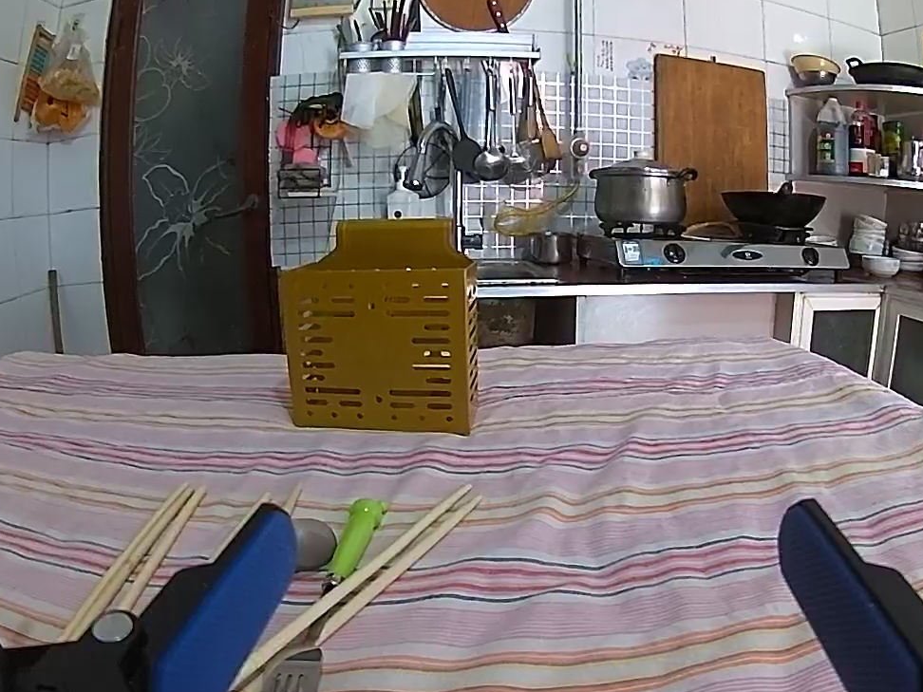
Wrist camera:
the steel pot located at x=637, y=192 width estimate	0.23 m
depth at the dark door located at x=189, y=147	1.56 m
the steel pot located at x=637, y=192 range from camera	1.43 m
